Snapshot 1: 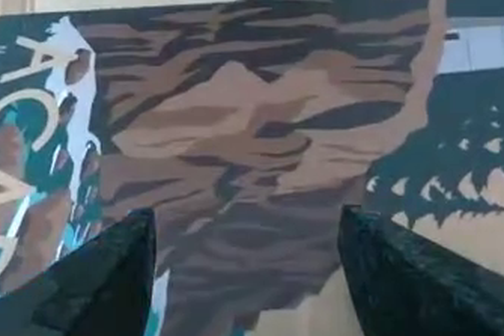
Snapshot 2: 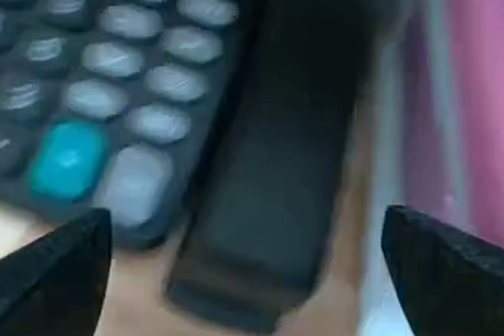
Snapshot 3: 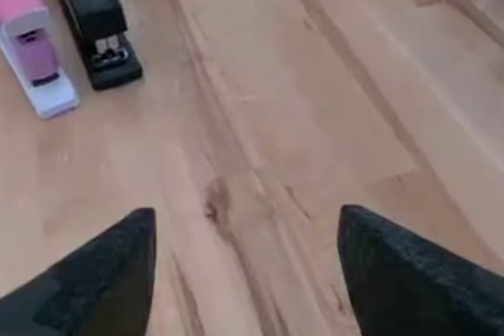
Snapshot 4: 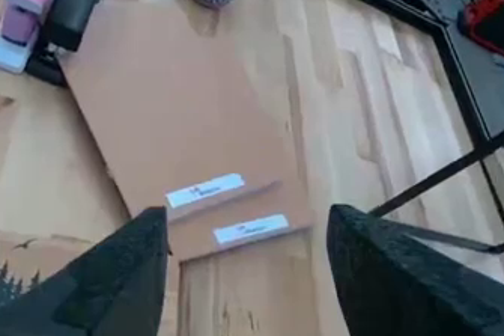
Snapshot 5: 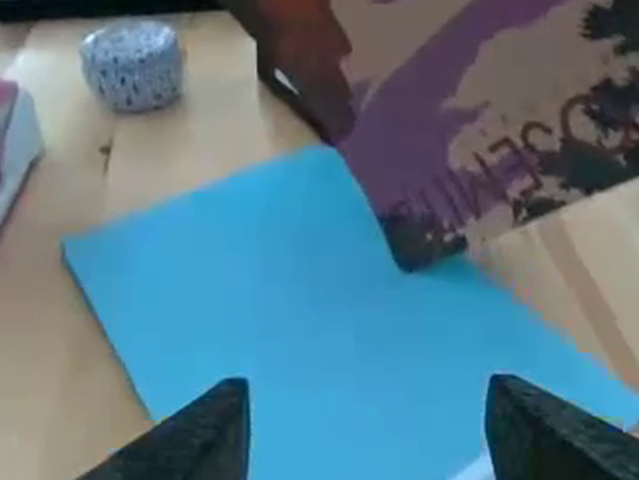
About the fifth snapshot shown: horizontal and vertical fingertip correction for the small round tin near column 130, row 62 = left 4.9 inches, then up 2.1 inches
